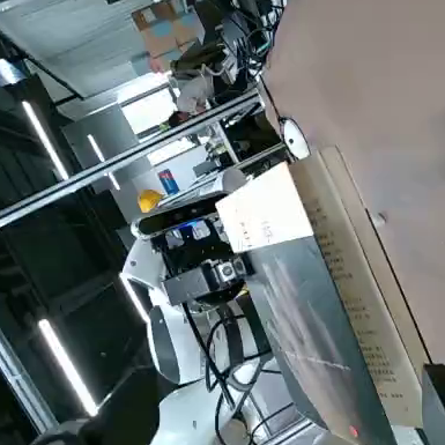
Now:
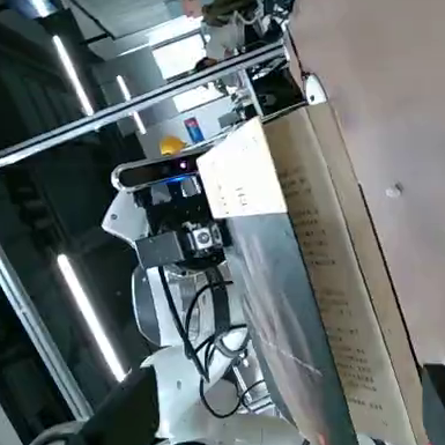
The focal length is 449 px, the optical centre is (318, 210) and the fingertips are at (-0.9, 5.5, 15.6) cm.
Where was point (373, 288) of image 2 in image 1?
[387, 295]
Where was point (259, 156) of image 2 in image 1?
[285, 192]
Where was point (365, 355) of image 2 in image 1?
[384, 351]
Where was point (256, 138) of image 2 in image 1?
[282, 177]
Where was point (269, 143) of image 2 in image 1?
[294, 181]
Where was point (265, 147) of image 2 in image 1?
[291, 184]
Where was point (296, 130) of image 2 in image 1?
[313, 168]
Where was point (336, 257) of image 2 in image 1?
[353, 270]
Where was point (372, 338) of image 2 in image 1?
[389, 334]
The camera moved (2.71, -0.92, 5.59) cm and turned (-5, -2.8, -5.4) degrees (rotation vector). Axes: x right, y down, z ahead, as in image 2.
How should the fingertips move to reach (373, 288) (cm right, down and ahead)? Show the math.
Match in image 1: (387, 295)
Lens distortion: small
Corrected for the turn = (387, 295) rotated by (5, 2.8, 5.4) degrees = (402, 263)
Disparity in x = 402 - 373 = 29 px
Pixels from centre = 402 - 318 = 84 px
Depth = (focal length * move right - pixels from centre * move ahead) / disparity = (449 * 2.71 - 84 * 5.59) / 29 = (1216.79 - 469.56) / 29 = 747.23 / 29 = 25.8 cm
Right of the camera = (x - centre x) * depth / focal length = (373 - 318) * 25.8 / 449 = 3.2 cm
Down from the camera = (y - centre y) * depth / focal length = (288 - 210) * 25.8 / 449 = 4.5 cm
From the fingertips = (right, down, depth) - fingertips = (3.2, 4.5, 25.8) - (-0.9, 5.5, 15.6) = (4.1, -1.0, 10.2) cm
Between the fingers? no
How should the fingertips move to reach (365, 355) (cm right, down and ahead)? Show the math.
Match in image 1: (384, 351)
Lens distortion: small
Corrected for the turn = (384, 351) rotated by (5, 2.8, 5.4) degrees = (393, 316)
Disparity in y = 316 - 355 = -39 px
Pixels from centre = 316 - 210 = 106 px
Depth = (focal length * move down - pixels from centre * move ahead) / disparity = (449 * (-0.92) - 106 * 5.59) / (-39) = (-413.08 - 592.54) / (-39) = -1005.62 / (-39) = 25.8 cm
Right of the camera = (x - centre x) * depth / focal length = (365 - 318) * 25.8 / 449 = 2.7 cm
Down from the camera = (y - centre y) * depth / focal length = (355 - 210) * 25.8 / 449 = 8.3 cm
From the fingertips = (right, down, depth) - fingertips = (2.7, 8.3, 25.8) - (-0.9, 5.5, 15.6) = (3.6, 2.8, 10.2) cm
Between the fingers? no
